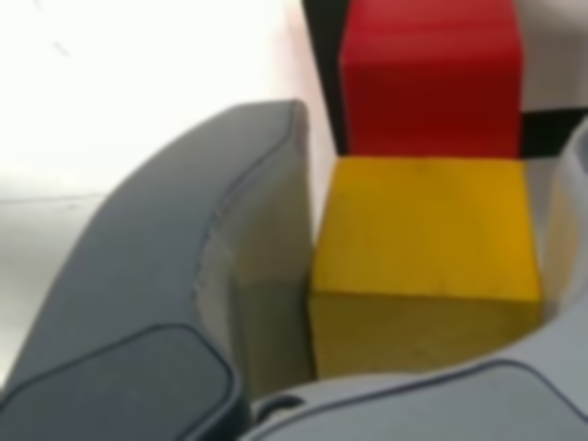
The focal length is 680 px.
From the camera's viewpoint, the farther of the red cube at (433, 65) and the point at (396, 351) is the red cube at (433, 65).
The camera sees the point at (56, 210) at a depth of 25.9 centimeters.
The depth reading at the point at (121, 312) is 7.9 centimeters.
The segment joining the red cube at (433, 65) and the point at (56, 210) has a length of 16.7 centimeters.
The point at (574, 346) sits 6.4 centimeters from the camera.
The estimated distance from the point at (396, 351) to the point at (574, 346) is 6.0 centimeters.
